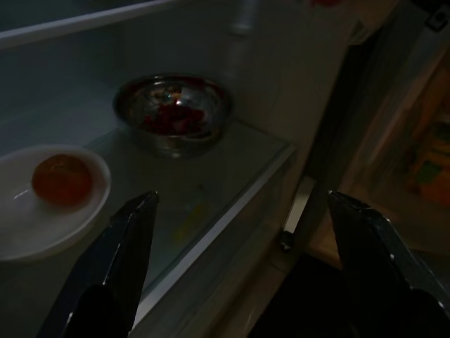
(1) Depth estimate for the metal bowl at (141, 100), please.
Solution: Looking through the camera, the metal bowl at (141, 100) is about 44.3 centimetres away.
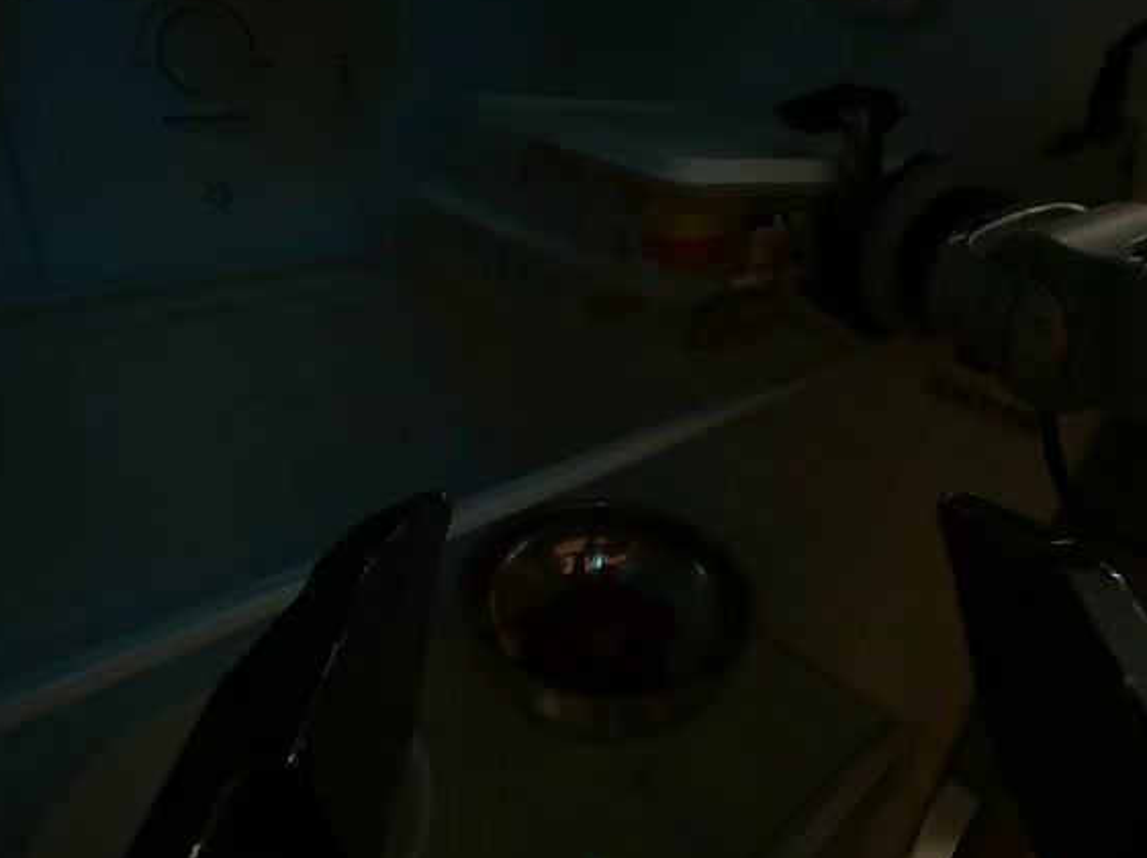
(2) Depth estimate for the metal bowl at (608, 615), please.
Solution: Looking through the camera, the metal bowl at (608, 615) is about 51.9 centimetres away.
